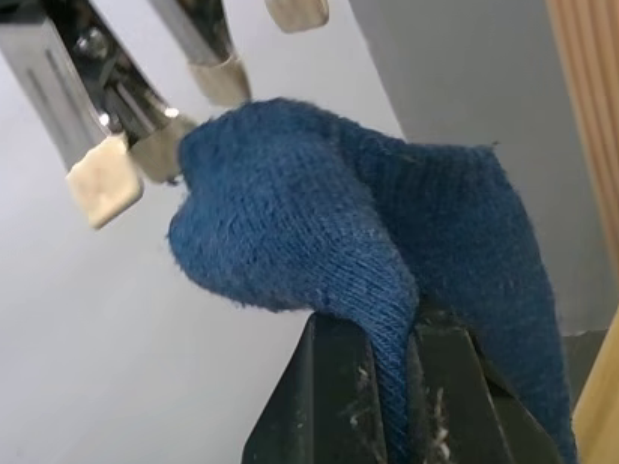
Point [445, 183] is at a depth of 4.4 in.
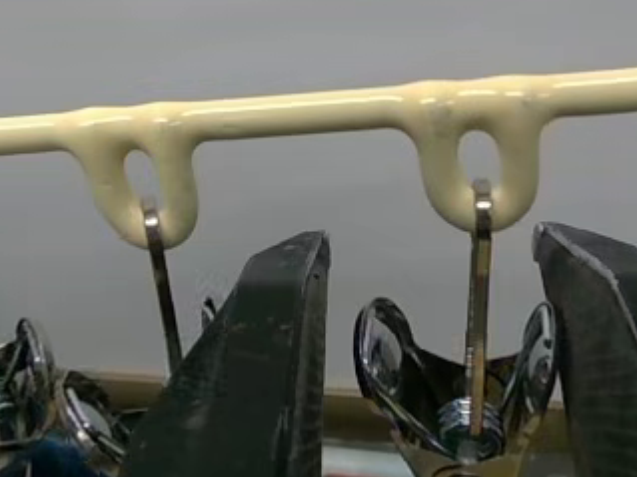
Point [492, 376] is at a depth of 4.0 in.
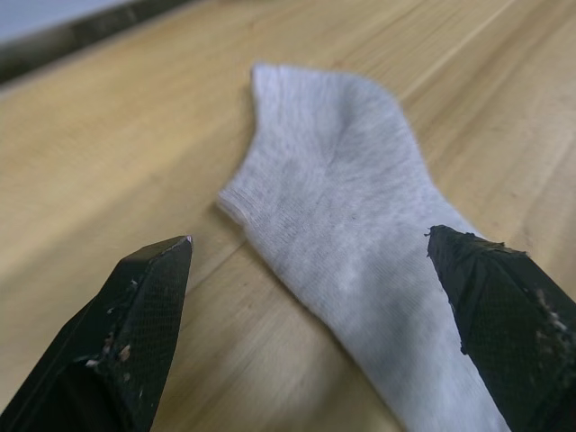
Point [308, 92] is at a depth of 6.1 in.
